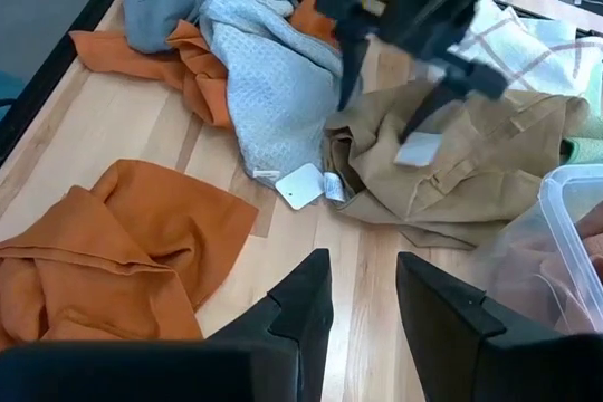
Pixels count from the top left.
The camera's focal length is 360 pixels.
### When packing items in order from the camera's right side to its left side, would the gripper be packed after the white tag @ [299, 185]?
no

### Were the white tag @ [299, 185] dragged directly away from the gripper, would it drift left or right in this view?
left

